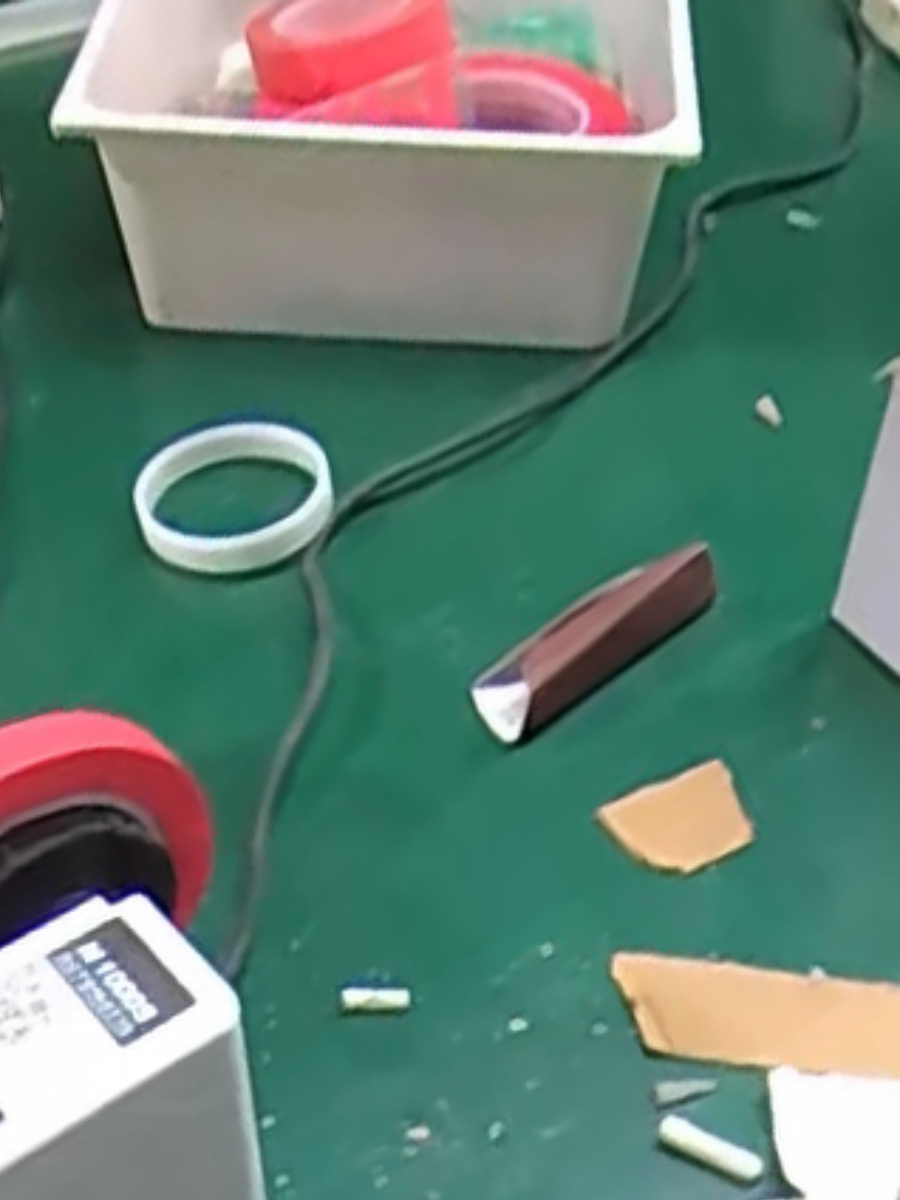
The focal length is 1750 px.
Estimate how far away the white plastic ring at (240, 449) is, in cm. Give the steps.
Edges: (131, 499), (335, 499)
Actual size ~ 8.8 cm
Size in the image = 335 - 131 = 204 px
Depth = focal length * actual size / size in the image = 1750 * 8.8 / 204 = 75.5 cm
